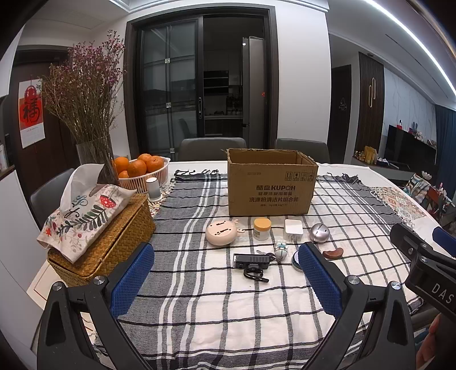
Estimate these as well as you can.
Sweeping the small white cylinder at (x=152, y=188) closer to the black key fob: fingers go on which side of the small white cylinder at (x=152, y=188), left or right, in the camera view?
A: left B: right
A
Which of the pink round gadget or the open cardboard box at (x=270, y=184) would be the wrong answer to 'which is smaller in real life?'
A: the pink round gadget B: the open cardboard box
B
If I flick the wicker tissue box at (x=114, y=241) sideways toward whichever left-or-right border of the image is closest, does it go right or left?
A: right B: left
B
